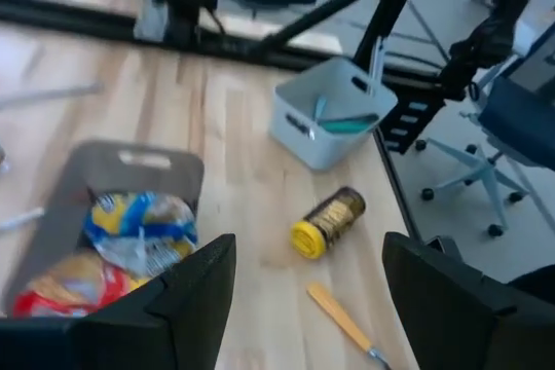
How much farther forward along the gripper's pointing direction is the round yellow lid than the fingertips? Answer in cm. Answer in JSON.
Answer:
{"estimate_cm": 26.4}
